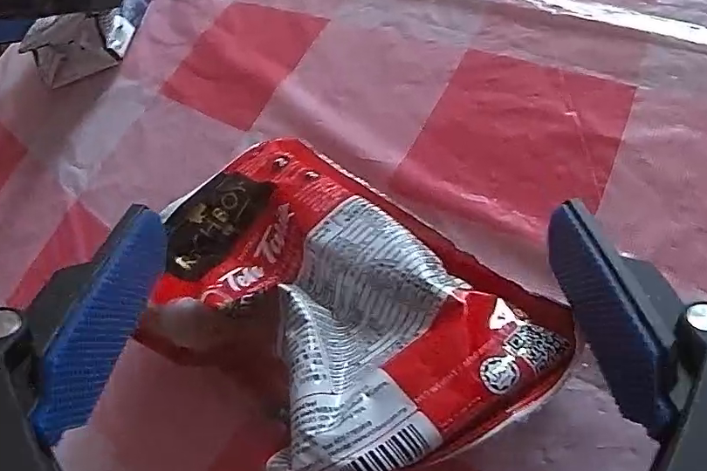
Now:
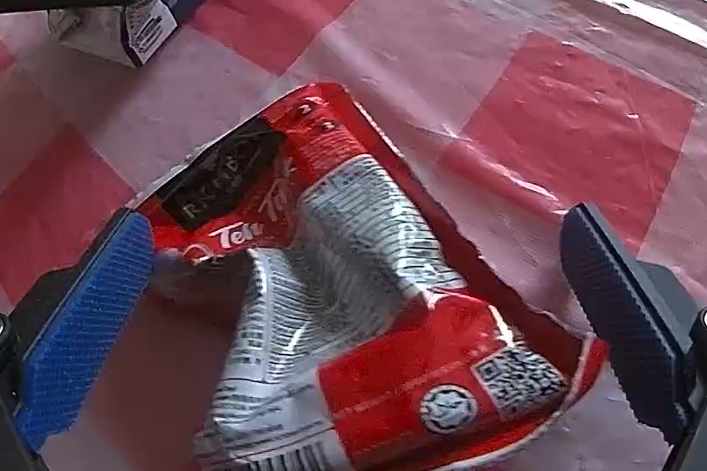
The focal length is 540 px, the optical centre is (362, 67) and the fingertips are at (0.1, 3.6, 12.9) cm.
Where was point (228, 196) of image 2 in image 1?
[220, 245]
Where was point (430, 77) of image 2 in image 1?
[377, 111]
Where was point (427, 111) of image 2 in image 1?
[374, 143]
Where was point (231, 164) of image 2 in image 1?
[221, 215]
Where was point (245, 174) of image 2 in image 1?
[236, 224]
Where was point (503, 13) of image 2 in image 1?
[441, 38]
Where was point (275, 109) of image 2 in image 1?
[246, 163]
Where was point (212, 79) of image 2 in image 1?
[191, 144]
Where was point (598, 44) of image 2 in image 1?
[532, 49]
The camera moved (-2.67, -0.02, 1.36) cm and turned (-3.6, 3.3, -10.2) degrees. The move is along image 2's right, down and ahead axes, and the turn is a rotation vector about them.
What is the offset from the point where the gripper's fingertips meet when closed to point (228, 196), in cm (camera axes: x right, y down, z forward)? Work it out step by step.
Same point in image 1: (220, 245)
Lens distortion: too large to triangulate
Depth by eye ≈ 11.8 cm
Right of the camera ≈ -3.1 cm
Down from the camera ≈ 3.0 cm
Offset = (right, down, depth) − fingertips = (-3.1, 3.0, 11.8) − (0.1, 3.6, 12.9) = (-3.2, -0.6, -1.1) cm
If I closed now, would that point be between the fingertips? maybe
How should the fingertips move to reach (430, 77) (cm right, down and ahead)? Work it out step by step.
Same point in image 1: (377, 111)
Lens distortion: small
Corrected for the turn = (377, 111) rotated by (3.6, -3.3, 10.2) degrees = (341, 76)
Parallax in x = 341 − 430 = -89 px
Pixels from centre = 341 − 362 = -21 px
Depth = (focal length × move right − pixels from centre × move ahead) / parallax = (540 × (-2.67) − (-21) × 1.36) / (-89) = (-1441.8 − (-28.56)) / (-89) = -1413.24 / (-89) = 15.9 cm
Right of the camera = (x − centre x) × depth / focal length = (430 − 362) × 15.9 / 540 = 2.0 cm
Down from the camera = (y − centre y) × depth / focal length = (77 − 67) × 15.9 / 540 = 0.3 cm
Offset = (right, down, depth) − fingertips = (2.0, 0.3, 15.9) − (0.1, 3.6, 12.9) = (1.9, -3.3, 3.0) cm
If I closed now, would that point be between the fingertips? no
